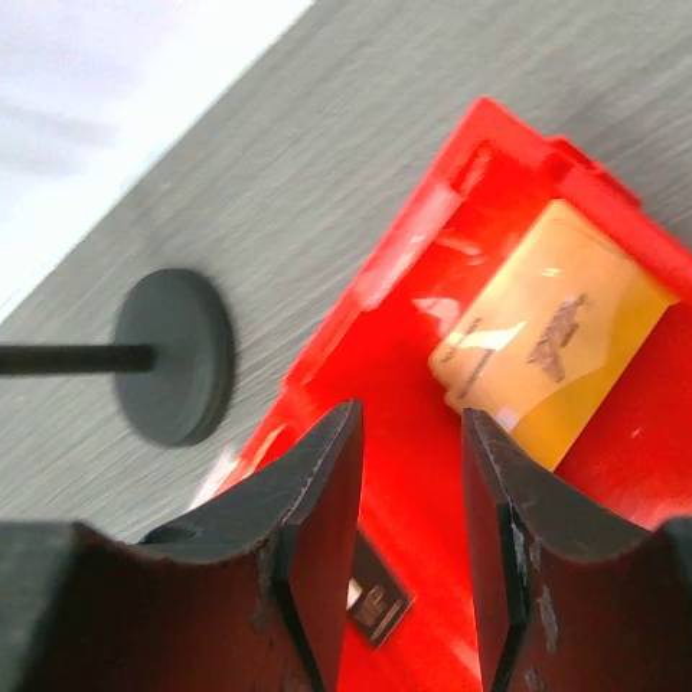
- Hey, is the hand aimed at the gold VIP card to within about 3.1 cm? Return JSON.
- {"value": false}
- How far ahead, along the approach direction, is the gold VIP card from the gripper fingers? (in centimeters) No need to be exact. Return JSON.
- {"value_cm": 7}
